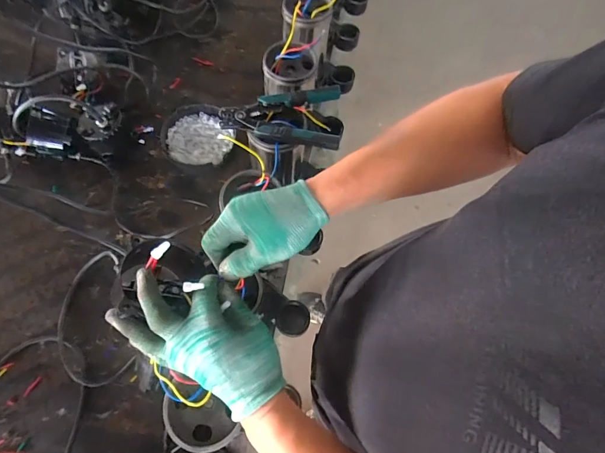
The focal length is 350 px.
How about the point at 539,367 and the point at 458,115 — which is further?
the point at 458,115

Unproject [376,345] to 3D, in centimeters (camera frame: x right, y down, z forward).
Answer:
(6.7, 11.0, 33.3)

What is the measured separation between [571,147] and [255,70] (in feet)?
2.357

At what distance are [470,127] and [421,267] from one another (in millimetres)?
159

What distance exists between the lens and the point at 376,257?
46.1cm

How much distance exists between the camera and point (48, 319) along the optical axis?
1.853 feet

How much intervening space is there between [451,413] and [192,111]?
0.671 metres

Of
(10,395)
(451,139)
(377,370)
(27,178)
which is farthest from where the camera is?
(27,178)

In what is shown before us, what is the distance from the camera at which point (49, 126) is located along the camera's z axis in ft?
1.998

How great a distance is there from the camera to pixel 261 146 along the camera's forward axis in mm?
521

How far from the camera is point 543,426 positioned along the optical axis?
0.184 metres

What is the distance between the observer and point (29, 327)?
1.823ft

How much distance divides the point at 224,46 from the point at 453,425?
874mm

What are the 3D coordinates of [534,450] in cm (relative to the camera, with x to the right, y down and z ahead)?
(11.4, 11.1, 18.3)

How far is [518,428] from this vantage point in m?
0.193

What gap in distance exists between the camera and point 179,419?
393 millimetres

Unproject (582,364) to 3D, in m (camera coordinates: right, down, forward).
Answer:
(0.133, 0.066, 0.178)

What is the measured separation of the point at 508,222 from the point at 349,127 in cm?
160.2

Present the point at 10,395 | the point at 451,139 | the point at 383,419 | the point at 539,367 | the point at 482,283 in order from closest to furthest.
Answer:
the point at 539,367 → the point at 482,283 → the point at 383,419 → the point at 451,139 → the point at 10,395

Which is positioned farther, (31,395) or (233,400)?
(31,395)

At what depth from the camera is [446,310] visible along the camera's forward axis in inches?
10.78

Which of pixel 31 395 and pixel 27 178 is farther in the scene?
pixel 27 178

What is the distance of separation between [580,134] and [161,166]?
67.5 cm
